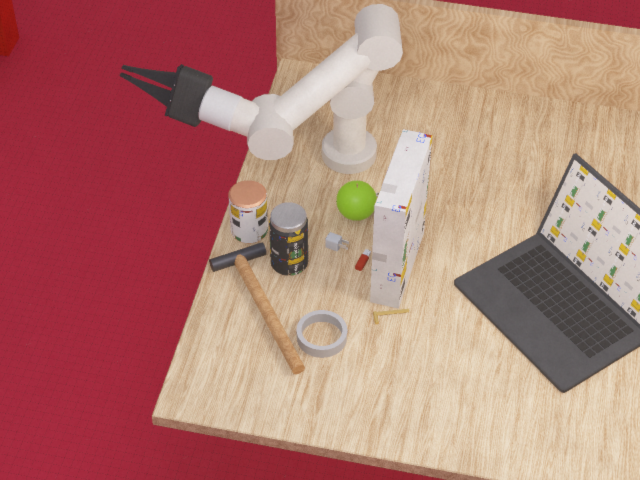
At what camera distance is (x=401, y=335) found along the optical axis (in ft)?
8.684

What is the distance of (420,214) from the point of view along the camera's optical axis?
2.701 m

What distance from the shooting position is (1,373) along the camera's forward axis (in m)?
3.389

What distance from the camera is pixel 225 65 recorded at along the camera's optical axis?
4.137m

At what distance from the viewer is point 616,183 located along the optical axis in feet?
9.562

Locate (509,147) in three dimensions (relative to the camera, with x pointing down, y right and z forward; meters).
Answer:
(-0.195, 0.399, 2.984)

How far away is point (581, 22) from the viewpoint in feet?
9.647

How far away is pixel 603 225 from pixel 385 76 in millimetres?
693

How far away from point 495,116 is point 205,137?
3.699ft

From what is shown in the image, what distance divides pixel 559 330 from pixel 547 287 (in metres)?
0.104

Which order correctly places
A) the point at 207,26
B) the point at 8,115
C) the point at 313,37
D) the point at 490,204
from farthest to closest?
the point at 207,26 → the point at 8,115 → the point at 313,37 → the point at 490,204

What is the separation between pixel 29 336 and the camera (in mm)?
3464

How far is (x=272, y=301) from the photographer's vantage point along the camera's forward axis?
106.32 inches

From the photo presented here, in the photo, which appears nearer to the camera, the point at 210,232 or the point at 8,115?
the point at 210,232

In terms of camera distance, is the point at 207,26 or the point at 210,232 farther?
the point at 207,26

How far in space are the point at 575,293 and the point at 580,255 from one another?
77 mm

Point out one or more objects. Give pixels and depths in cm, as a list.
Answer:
- charger (335, 242): 276.6 cm
- laptop (568, 281): 272.0 cm

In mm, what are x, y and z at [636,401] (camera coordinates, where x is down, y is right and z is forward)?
(291, 569, 2548)
